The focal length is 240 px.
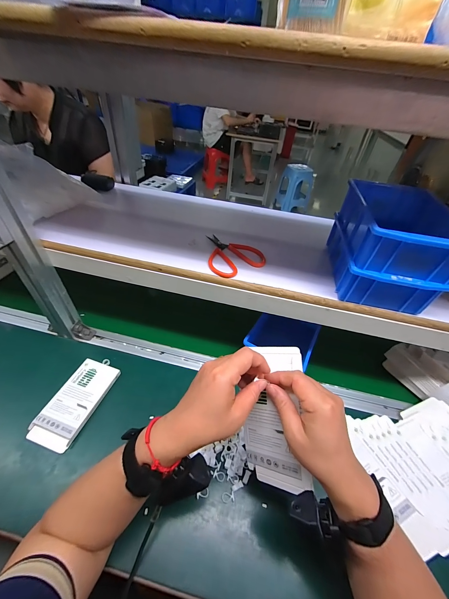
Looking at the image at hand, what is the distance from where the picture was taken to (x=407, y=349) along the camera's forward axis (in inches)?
20.78

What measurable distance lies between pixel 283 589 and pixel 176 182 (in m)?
2.923

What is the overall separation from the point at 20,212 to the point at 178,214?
0.388 m

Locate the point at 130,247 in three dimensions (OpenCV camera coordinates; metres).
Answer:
(-0.255, -0.141, 0.661)

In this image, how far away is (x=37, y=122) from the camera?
912 millimetres

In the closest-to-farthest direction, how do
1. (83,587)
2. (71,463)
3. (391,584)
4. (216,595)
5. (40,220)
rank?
(391,584), (83,587), (216,595), (71,463), (40,220)

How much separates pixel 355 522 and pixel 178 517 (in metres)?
0.243

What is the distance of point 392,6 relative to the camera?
0.679ft

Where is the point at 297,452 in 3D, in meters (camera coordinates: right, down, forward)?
(0.076, 0.159, 0.252)

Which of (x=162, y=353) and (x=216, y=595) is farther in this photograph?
(x=162, y=353)

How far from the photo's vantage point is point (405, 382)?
520 millimetres

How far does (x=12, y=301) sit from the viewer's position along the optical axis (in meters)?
0.701

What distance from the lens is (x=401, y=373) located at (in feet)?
1.708

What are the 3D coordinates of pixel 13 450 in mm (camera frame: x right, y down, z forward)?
(-335, 240, 385)

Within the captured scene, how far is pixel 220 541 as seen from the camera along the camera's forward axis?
0.334 metres

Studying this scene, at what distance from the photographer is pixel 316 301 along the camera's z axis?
0.379 m

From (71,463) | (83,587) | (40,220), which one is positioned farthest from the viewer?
(40,220)

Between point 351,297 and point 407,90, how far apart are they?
23.5 centimetres

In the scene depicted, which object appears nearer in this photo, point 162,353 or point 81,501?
point 81,501

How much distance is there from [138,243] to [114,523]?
58.4 cm

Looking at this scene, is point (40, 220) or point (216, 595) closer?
point (216, 595)

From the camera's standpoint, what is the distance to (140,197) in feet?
2.089

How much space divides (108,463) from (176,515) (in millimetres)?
149
